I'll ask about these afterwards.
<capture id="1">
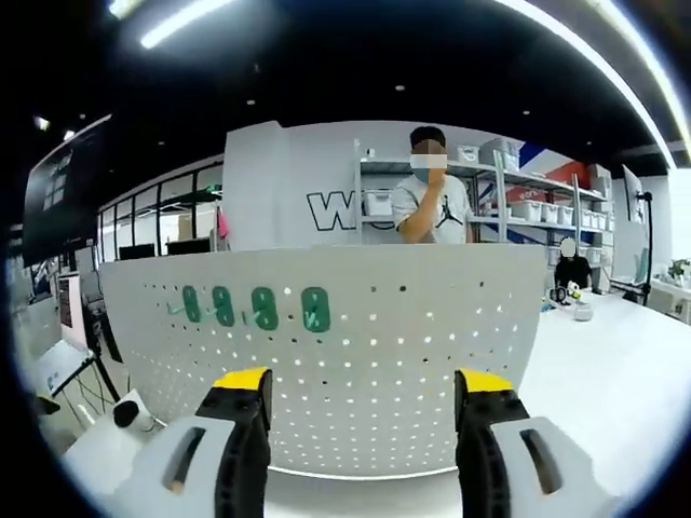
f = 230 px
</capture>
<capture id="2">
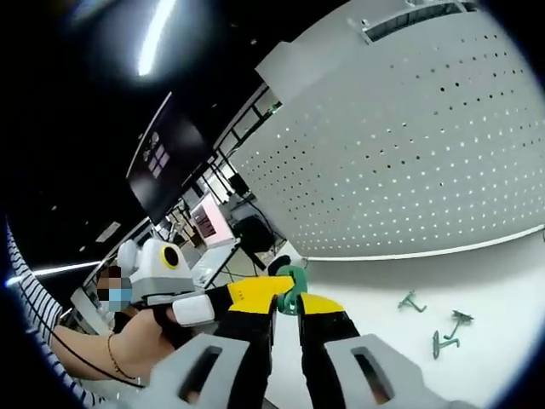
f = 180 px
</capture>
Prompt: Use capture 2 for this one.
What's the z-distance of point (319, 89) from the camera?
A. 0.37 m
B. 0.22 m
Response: B

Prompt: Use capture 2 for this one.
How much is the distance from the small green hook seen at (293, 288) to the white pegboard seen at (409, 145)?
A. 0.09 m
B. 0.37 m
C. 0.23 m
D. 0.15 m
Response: C

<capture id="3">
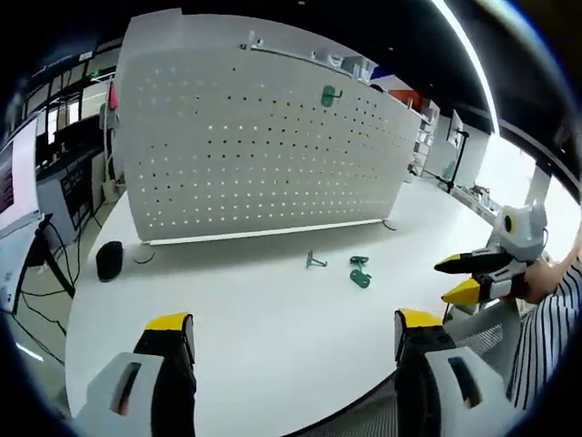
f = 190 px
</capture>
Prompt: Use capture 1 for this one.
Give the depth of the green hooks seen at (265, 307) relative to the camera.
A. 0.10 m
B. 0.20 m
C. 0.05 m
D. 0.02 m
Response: B

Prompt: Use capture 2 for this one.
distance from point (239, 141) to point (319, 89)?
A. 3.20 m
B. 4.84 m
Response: B

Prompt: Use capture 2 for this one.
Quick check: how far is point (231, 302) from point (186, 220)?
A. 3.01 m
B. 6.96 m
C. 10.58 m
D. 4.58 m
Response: D

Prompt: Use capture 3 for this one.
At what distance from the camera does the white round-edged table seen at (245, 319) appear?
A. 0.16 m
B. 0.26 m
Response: B

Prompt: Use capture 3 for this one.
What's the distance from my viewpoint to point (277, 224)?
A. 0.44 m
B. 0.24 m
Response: A

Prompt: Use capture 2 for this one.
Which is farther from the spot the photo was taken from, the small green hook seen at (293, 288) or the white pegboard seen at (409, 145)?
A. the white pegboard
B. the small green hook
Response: A

